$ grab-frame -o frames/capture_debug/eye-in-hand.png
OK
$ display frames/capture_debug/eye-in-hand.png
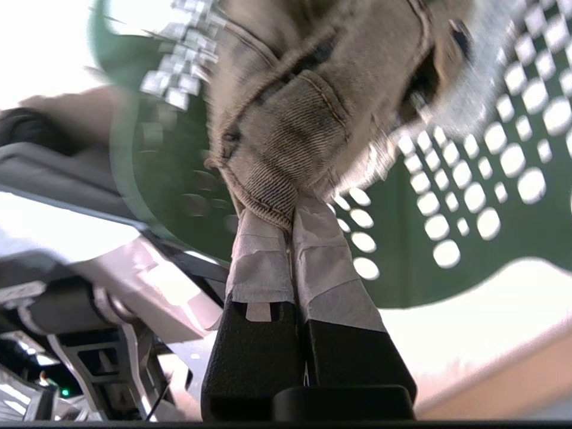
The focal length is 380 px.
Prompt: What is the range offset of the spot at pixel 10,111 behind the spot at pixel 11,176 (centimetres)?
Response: 15.5

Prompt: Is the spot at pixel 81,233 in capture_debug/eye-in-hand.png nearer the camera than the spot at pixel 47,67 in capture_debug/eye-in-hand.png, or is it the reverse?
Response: spot at pixel 81,233 in capture_debug/eye-in-hand.png

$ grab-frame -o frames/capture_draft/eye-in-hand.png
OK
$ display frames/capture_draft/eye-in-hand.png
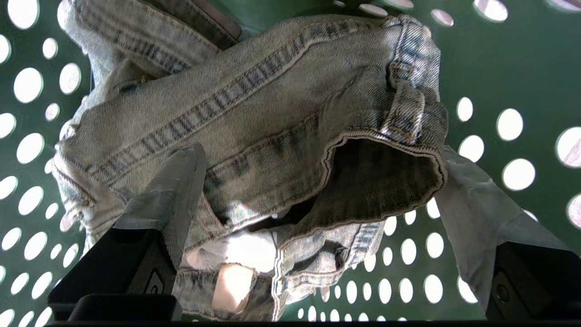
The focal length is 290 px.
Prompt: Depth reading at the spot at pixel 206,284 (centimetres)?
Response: 23.7

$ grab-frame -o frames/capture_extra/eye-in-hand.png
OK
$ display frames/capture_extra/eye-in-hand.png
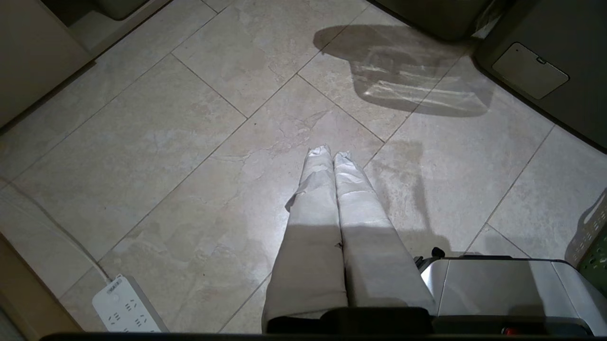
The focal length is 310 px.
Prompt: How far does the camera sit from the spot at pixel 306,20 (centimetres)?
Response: 97.9

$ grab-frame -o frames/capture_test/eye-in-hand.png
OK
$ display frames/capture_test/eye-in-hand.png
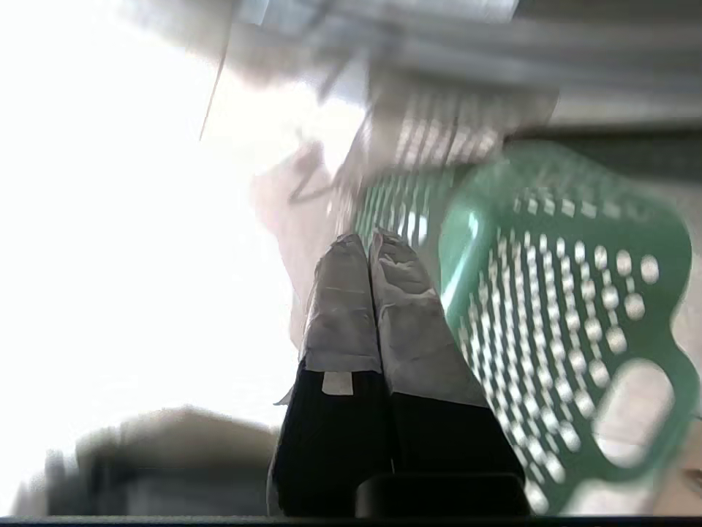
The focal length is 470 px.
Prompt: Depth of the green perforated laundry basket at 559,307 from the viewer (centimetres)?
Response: 58.6

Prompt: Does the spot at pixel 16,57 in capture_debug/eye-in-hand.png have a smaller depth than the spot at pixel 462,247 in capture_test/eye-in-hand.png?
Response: yes

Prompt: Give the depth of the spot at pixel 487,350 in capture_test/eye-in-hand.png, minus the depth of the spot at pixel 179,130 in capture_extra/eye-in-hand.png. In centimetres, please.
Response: -17.5

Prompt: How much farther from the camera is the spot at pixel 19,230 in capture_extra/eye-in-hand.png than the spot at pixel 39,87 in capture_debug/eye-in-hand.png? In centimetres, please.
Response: 25.0

